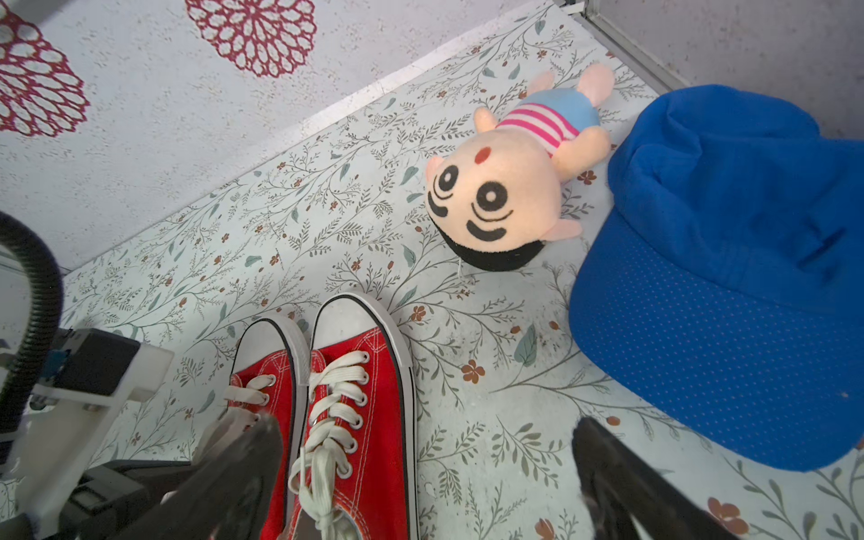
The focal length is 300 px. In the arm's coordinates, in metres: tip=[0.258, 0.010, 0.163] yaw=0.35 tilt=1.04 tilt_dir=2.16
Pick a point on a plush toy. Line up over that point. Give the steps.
Plush toy: pixel (493, 190)
Spot straight below the gripper: (511, 448)
Offset right in the picture ~ 0.021 m, ignoring height (the point only appears left of the landing spot because of the viewpoint)
Offset up in the picture ~ 0.152 m
Picture right, in the arm's axes = (cos(yaw), sin(yaw)) = (cos(0.35), sin(0.35)) = (0.939, 0.343)
Picture up, in the arm's axes = (-sin(yaw), cos(yaw)) = (-0.343, 0.939)
Move = offset right * picture right + offset up * picture up = 0.021 * (0.939, 0.343) + 0.152 * (-0.343, 0.939) = (-0.032, 0.150) m
Goal = tip + move = (0.258, 0.010) + (-0.032, 0.150) = (0.226, 0.160) m
Distance to move = sqrt((-0.032)**2 + 0.150**2) = 0.153 m
Lined up already (within 0.02 m)? 0.153 >= 0.02, so no
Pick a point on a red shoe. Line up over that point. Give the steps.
Red shoe: pixel (352, 469)
Spot straight below the gripper: (511, 448)
Offset right in the picture ~ -0.092 m
Offset up in the picture ~ -0.013 m
Picture right, in the arm's axes = (cos(yaw), sin(yaw)) = (cos(0.35), sin(0.35)) = (0.939, 0.343)
Picture up, in the arm's axes = (-sin(yaw), cos(yaw)) = (-0.343, 0.939)
Move = offset right * picture right + offset up * picture up = -0.092 * (0.939, 0.343) + (-0.013) * (-0.343, 0.939) = (-0.082, -0.044) m
Goal = tip + move = (0.258, 0.010) + (-0.082, -0.044) = (0.176, -0.034) m
Distance to move = sqrt((-0.082)**2 + (-0.044)**2) = 0.093 m
Lined up already (within 0.02 m)? 0.093 >= 0.02, so no
